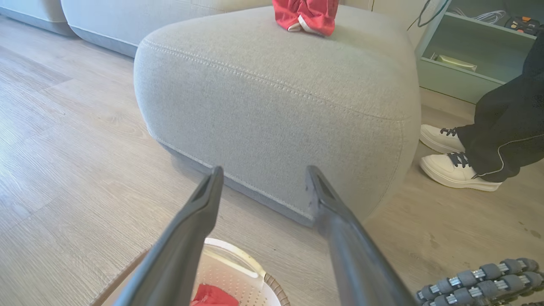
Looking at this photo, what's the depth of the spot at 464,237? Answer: 562mm
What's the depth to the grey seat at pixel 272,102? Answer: 313mm
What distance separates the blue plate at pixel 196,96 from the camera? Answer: I don't see a blue plate.
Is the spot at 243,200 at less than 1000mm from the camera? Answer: Yes
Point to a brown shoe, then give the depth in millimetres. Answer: I can't tell, because I don't see any brown shoe.
